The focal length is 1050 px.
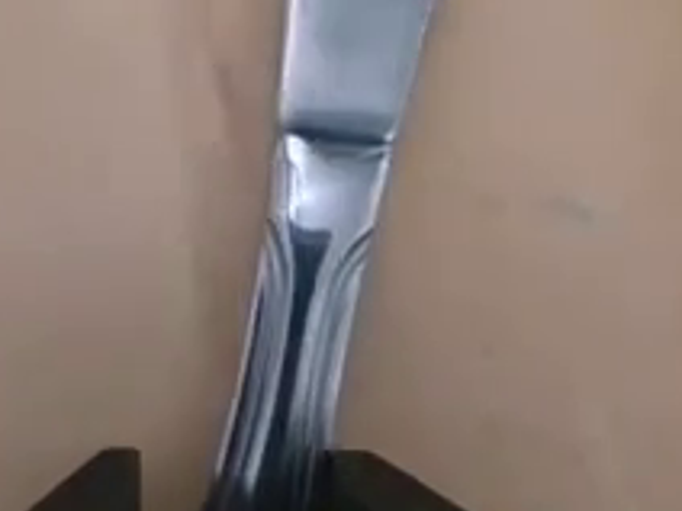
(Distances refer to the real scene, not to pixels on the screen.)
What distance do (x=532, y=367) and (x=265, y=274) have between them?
0.099 feet

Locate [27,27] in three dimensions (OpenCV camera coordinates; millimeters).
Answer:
(-35, -25, 112)

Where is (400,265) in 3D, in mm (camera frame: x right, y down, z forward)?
(6, 1, 115)

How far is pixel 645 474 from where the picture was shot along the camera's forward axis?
11.7 centimetres

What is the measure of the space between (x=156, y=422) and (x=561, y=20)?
0.062 metres

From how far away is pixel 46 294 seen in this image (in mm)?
109

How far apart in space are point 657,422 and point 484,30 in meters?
0.046

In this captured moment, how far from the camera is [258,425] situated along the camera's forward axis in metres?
0.110

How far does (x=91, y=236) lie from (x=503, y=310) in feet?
0.148

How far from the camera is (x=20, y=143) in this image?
11.0cm

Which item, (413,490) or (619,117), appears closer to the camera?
(413,490)

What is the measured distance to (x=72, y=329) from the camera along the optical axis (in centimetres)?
10.9

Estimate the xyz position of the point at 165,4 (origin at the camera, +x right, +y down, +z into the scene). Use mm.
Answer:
(-19, -27, 114)

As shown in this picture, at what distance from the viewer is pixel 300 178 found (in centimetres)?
11.3

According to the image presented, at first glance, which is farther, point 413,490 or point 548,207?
point 548,207

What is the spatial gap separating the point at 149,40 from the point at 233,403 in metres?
0.041

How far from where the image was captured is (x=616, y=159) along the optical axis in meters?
0.120

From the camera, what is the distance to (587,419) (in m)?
0.116

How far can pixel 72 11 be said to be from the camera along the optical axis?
113mm
